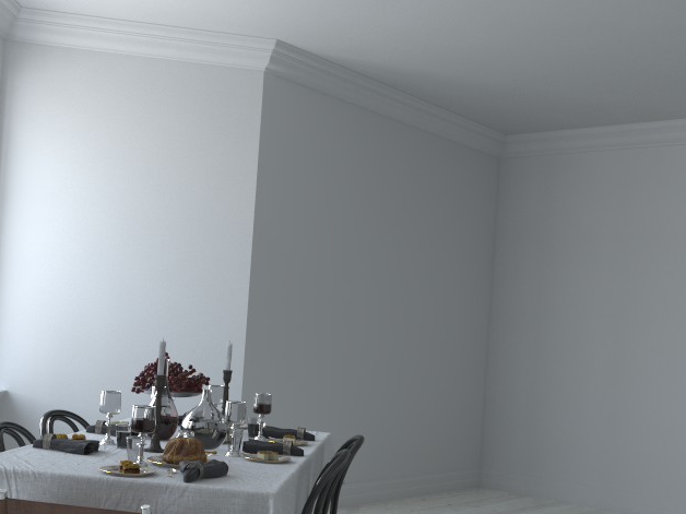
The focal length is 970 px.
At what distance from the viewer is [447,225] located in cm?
877

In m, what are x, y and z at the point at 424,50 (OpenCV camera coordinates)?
(0.56, -1.42, 6.81)

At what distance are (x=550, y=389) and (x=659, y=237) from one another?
5.42 feet

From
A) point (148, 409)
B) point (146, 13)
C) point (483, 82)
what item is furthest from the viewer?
point (483, 82)

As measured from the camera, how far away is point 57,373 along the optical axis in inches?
249

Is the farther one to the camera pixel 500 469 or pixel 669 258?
pixel 500 469

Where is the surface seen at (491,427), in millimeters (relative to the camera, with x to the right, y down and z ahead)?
(1403, 1621, 9239)

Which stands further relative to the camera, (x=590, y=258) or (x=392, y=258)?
(x=590, y=258)

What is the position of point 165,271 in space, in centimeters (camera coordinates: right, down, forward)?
(-121, 10, 656)

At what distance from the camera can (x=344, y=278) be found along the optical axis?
298 inches

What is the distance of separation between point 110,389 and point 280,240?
1596 millimetres

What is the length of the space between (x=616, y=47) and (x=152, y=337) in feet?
11.9

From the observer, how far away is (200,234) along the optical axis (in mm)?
6641

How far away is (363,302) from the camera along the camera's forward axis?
776 centimetres

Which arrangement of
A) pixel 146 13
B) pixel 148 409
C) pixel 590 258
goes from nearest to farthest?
pixel 148 409
pixel 146 13
pixel 590 258

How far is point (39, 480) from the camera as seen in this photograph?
299 centimetres

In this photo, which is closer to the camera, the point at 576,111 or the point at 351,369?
the point at 351,369

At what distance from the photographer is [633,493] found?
8.35m

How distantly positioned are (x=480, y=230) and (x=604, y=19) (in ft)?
11.3

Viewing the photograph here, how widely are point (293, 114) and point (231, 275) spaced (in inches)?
51.1

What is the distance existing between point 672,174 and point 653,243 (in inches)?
24.0

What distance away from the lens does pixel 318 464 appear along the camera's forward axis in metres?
4.26

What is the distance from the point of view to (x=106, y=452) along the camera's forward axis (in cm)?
358
